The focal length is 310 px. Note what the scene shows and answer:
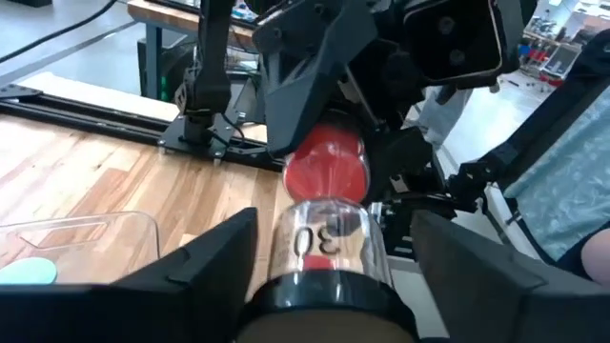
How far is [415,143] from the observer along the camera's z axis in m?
0.19

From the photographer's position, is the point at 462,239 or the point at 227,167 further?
the point at 227,167

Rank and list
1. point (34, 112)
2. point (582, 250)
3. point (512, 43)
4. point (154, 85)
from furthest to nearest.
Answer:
point (582, 250) → point (154, 85) → point (34, 112) → point (512, 43)

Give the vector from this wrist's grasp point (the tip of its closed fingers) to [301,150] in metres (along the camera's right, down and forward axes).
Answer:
(-0.012, -0.029, 0.017)

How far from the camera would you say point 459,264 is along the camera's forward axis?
0.258 feet

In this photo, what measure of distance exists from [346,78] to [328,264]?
127 mm

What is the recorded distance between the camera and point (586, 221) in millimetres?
1905

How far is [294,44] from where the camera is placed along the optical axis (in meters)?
0.15

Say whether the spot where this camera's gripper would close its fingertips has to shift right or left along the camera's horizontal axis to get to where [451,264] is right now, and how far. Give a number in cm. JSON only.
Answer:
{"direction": "right", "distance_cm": 2.9}

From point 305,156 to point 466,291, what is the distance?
0.238ft

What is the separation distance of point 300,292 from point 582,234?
255.6cm

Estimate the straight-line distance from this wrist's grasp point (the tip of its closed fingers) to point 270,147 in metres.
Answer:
0.04

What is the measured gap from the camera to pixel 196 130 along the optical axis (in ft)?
1.99

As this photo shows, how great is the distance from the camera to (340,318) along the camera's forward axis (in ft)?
0.21

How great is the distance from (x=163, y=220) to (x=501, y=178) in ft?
2.17

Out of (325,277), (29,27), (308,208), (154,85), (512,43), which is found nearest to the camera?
(325,277)

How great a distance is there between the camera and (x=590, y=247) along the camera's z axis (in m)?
1.87

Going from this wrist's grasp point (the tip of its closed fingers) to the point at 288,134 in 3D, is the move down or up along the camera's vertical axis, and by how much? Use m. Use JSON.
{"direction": "up", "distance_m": 0.035}

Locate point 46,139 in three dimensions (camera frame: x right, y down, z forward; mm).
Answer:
(-478, -63, 558)

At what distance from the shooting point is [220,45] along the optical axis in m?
0.51

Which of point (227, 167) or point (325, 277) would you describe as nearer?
point (325, 277)

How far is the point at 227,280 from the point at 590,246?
100.17 inches

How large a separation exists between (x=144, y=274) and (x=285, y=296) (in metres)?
0.03

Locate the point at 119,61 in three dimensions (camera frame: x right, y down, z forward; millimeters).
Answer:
(-1764, -1058, 2875)

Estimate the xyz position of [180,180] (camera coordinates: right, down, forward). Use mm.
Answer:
(-232, 12, 565)

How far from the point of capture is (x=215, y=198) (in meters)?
0.55

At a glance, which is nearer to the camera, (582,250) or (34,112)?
(34,112)
